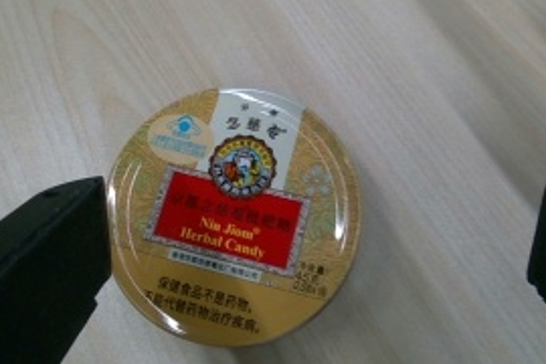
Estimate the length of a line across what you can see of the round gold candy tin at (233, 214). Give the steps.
True size ~ 6.7 cm
Opposite edges: (233, 89), (233, 344)
Apparent size = 344 - 89 = 255 px
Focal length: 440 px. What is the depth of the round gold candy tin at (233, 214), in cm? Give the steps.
Depth = focal length * true size / apparent size = 440 * 6.7 / 255 = 11.6 cm
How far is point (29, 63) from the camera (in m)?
0.158
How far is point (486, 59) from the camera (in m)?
0.151
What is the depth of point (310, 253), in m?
0.112
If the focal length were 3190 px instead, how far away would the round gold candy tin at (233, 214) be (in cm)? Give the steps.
Depth = focal length * true size / apparent size = 3190 * 6.7 / 255 = 83.8 cm
